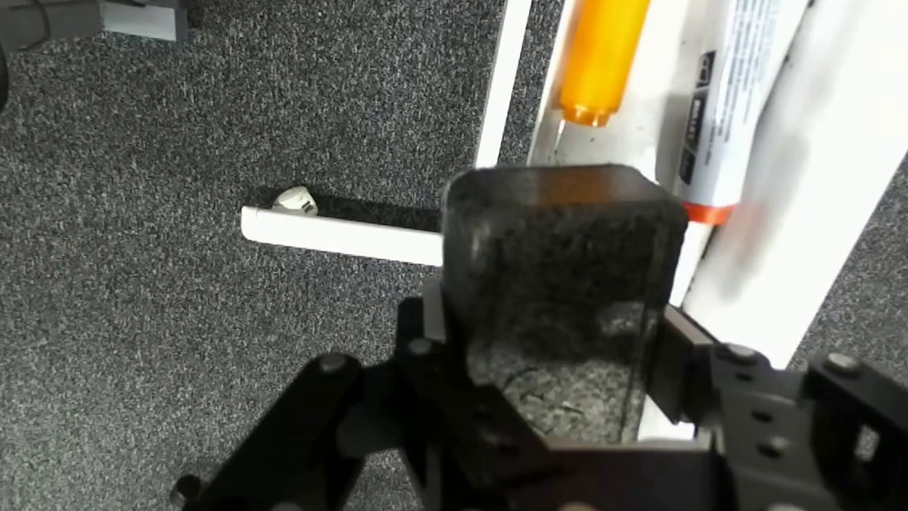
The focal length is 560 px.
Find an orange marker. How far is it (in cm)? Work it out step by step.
Pixel: (619, 24)
Opposite edges: (575, 26), (636, 43)
Span in the image = √((636 - 575)² + (43 - 26)²) = 63 px
Actual span ≈ 1.6 cm
Distance from the camera = focal length · actual span / span in the image = 560 · 1.6 / 63 = 14.2 cm
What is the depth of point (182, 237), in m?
1.06
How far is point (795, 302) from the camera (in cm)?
16.8
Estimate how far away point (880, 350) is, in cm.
116.5
